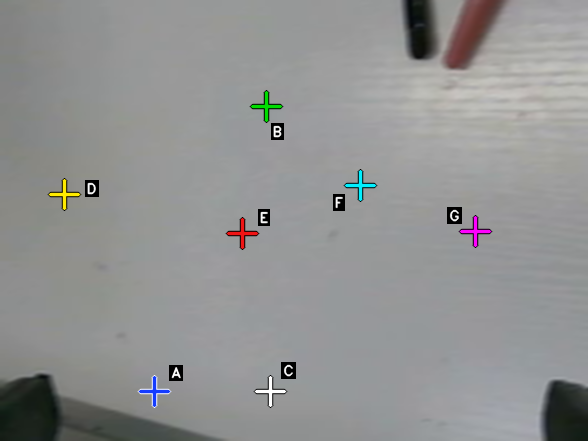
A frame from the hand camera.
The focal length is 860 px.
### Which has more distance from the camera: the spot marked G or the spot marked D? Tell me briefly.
That would be the spot marked D.

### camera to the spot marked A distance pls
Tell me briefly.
Looks like 462mm.

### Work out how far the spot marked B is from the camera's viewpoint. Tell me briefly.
The spot marked B sits about 390mm away.

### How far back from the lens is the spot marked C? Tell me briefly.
It's about 407mm away.

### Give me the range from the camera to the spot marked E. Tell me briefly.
Maybe 408mm.

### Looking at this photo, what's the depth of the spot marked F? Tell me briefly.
It's about 362mm away.

